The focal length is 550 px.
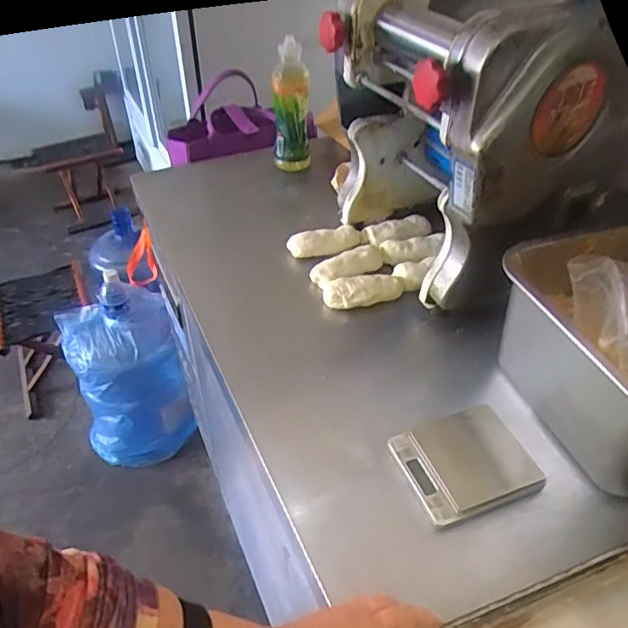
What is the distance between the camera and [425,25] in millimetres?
855

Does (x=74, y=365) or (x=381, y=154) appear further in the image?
(x=74, y=365)

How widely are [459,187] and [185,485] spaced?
3.696 feet

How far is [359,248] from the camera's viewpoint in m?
0.82

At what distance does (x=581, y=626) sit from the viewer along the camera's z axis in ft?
1.43

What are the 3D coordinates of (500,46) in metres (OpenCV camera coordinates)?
(0.171, -0.246, 0.505)

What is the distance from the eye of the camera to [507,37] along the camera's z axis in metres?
0.50

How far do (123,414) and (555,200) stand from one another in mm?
1054

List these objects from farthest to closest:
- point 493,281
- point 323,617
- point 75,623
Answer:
point 493,281, point 323,617, point 75,623

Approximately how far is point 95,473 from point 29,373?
407 mm

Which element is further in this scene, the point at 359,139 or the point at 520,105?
the point at 359,139

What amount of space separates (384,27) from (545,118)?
0.930 ft

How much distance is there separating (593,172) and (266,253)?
51.1cm

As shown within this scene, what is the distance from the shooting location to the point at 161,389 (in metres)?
1.34

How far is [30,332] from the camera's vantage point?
1.41 m

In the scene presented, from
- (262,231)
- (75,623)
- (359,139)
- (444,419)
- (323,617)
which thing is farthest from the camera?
(262,231)

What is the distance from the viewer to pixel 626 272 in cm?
44.6

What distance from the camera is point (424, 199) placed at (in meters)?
0.94

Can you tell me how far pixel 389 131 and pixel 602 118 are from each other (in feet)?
0.98

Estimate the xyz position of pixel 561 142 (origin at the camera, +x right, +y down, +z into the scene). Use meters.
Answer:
(0.265, -0.184, 0.588)

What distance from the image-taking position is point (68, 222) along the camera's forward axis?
2344 mm

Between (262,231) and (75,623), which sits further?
(262,231)

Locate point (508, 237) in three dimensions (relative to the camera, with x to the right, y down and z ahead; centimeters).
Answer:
(23.9, -9.4, 67.3)
